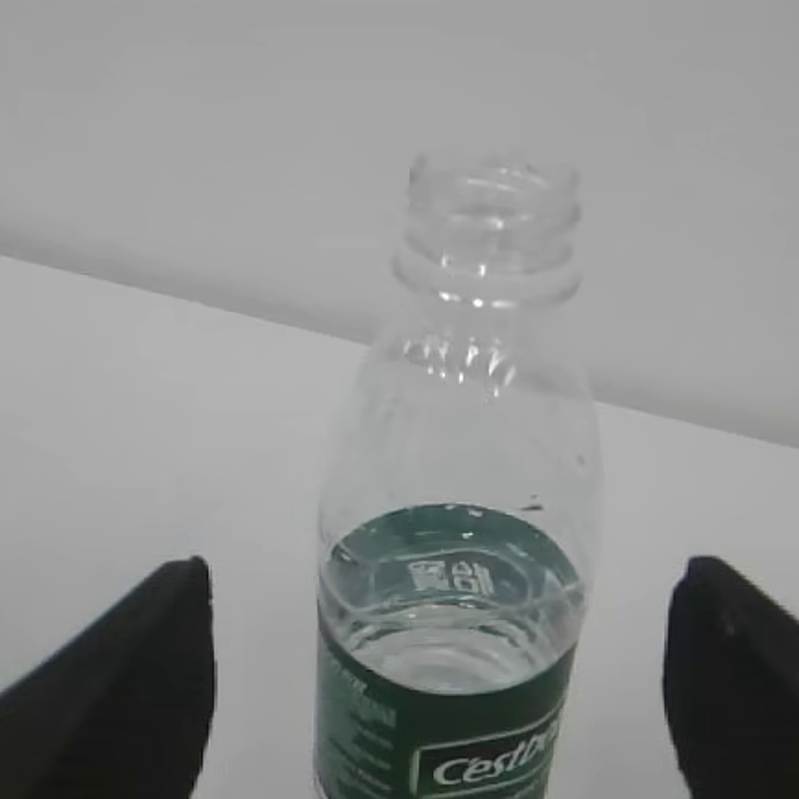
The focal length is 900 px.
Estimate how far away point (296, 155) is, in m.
0.453
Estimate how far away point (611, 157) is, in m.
0.404
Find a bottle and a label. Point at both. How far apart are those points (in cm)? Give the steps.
Bottle: at (462, 484), depth: about 37.2 cm
Label: at (432, 774), depth: about 19.1 cm
Difference across the image: about 4.7 cm
Depth difference = 37.2 - 19.1 = 18.1 cm
Total distance = sqrt(difference across the image^2 + depth difference^2) = sqrt(4.7^2 + 18.1^2) = 18.7 cm
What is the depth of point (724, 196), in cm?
39.7
